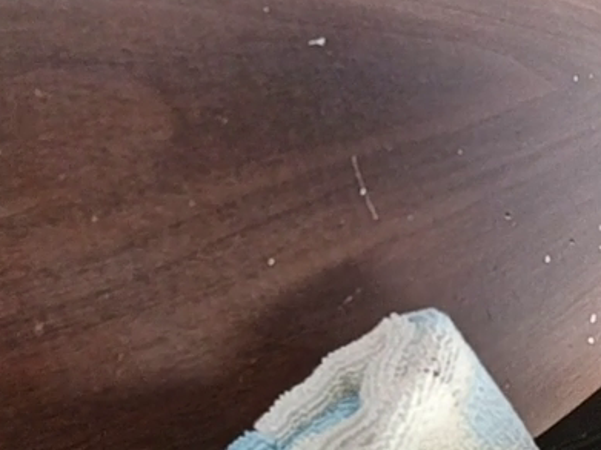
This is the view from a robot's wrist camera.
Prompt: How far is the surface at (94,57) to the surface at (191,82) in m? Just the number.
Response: 0.024

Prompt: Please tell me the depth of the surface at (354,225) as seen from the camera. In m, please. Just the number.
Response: 0.135

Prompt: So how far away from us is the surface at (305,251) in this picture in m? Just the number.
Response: 0.126

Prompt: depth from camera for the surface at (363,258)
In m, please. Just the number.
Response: 0.135

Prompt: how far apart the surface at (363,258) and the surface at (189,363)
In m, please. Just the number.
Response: 0.054

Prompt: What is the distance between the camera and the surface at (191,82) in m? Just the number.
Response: 0.119

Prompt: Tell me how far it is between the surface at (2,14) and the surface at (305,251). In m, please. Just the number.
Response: 0.091

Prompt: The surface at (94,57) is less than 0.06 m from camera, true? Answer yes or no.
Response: no

